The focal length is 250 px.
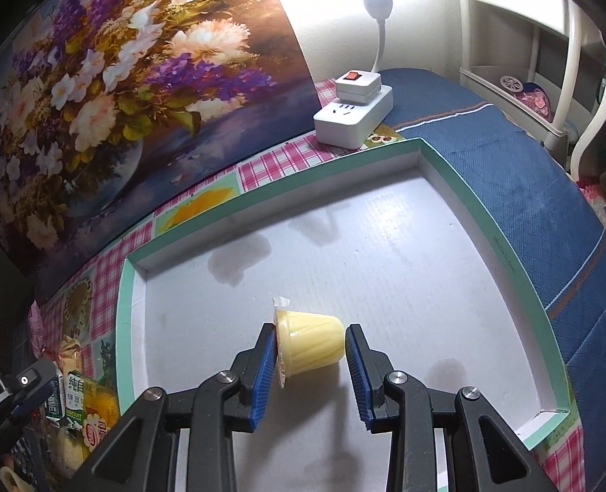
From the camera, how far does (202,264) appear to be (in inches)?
7.98

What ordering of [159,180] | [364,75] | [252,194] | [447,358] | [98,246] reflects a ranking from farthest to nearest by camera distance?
[98,246] > [159,180] > [364,75] > [252,194] > [447,358]

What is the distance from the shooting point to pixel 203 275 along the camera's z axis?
0.644 ft

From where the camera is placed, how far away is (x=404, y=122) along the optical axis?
0.240 m

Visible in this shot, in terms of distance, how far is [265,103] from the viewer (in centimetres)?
23.4

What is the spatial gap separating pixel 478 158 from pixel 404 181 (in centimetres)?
9.5

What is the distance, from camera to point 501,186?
169mm

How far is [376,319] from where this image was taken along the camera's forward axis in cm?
14.4

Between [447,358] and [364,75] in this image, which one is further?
[364,75]

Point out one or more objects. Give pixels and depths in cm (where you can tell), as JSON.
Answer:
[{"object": "white tray", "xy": [385, 239], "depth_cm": 17.1}, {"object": "white power strip", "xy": [353, 117], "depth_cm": 21.2}, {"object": "yellow jelly cup", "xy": [310, 342], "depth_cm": 11.5}, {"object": "blue cloth", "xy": [527, 190]}, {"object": "flower painting", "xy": [114, 81]}, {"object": "white shelf", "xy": [572, 60]}]

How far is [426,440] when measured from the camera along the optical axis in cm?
4.2

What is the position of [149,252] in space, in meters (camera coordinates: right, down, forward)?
(-0.143, 0.004, 0.200)

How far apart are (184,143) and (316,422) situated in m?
0.285

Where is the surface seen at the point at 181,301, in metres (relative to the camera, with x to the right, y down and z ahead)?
(-0.103, 0.046, 0.189)

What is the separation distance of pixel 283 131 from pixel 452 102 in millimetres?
229

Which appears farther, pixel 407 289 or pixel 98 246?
pixel 98 246

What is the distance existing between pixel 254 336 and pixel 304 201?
0.368 ft

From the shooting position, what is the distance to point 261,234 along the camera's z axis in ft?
0.661
